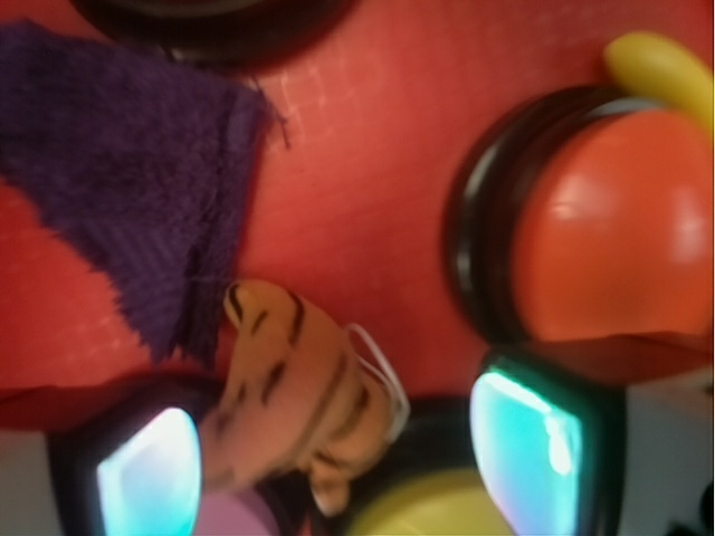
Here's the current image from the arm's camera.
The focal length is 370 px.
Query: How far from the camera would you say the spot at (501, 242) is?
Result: 89 mm.
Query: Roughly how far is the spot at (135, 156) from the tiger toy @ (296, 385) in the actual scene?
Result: 67 mm.
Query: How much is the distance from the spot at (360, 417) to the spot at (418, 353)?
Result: 34 mm.
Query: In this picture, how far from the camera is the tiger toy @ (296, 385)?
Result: 78 mm.
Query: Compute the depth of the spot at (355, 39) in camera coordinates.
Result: 95 mm.
